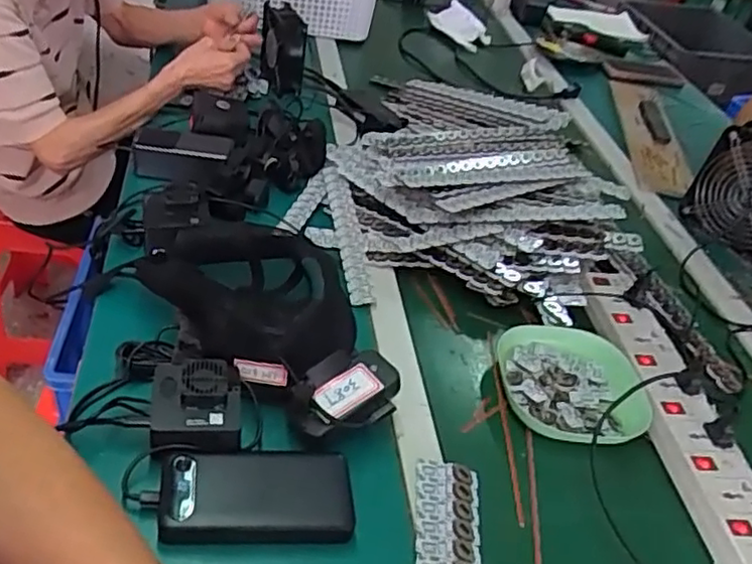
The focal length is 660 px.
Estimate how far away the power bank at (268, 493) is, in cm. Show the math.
Opposite edges: (159, 498), (352, 497)
Physical span: about 16.0 cm
Span in pixels = sqrt((352 - 159)^2 + (498 - 497)^2) = 193 px
Depth = focal length * physical span / span in pixels = 660 * 16.0 / 193 = 54.7 cm
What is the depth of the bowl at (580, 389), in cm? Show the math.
Opposite edges: (505, 394), (648, 395)
Physical span: about 14.7 cm
Span in pixels = sqrt((648 - 505)^2 + (395 - 394)^2) = 143 px
Depth = focal length * physical span / span in pixels = 660 * 14.7 / 143 = 67.8 cm
